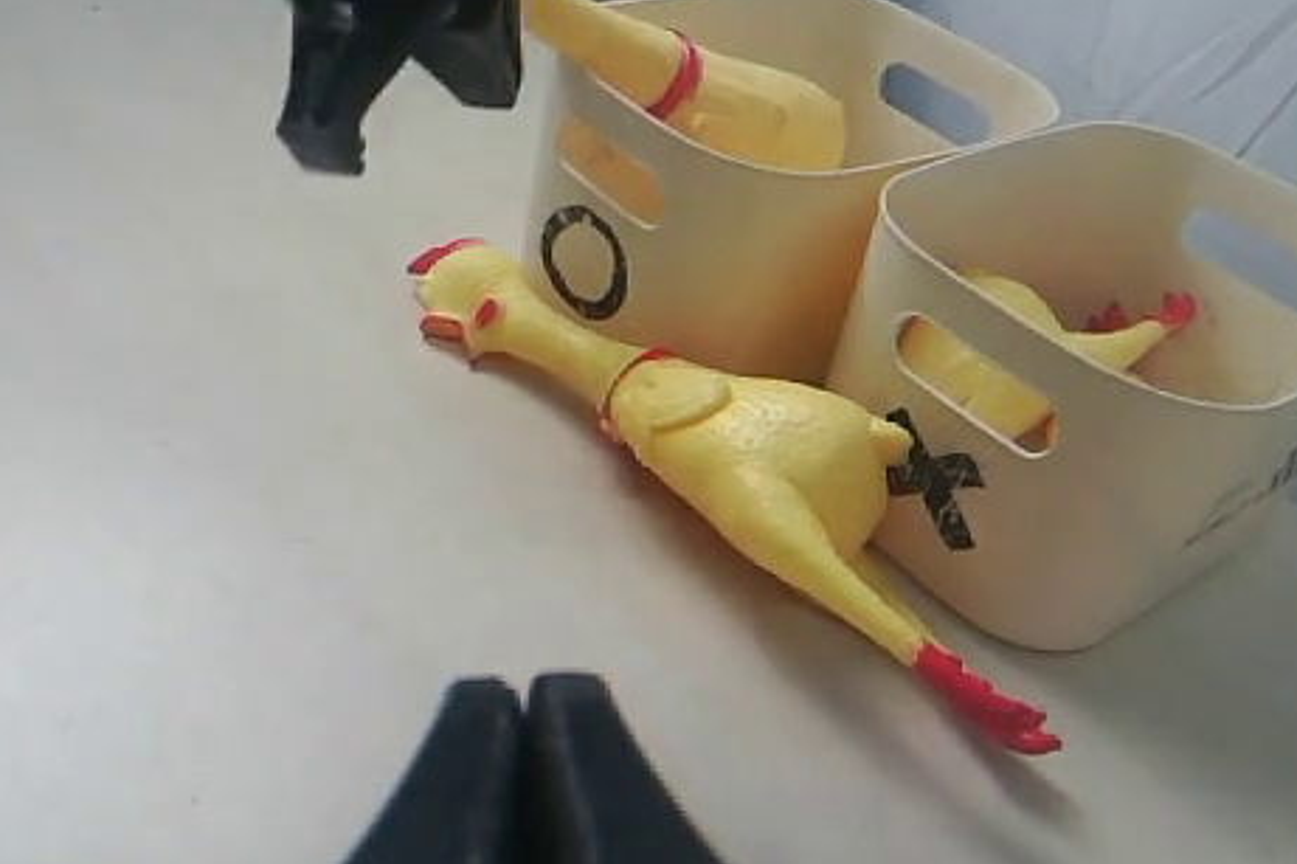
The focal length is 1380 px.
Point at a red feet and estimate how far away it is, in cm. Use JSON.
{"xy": [1008, 719], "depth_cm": 49.1}
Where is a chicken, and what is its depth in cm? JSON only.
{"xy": [783, 462], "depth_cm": 54.0}
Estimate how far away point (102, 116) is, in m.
0.81
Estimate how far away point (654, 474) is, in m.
0.63
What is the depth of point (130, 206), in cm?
74.0
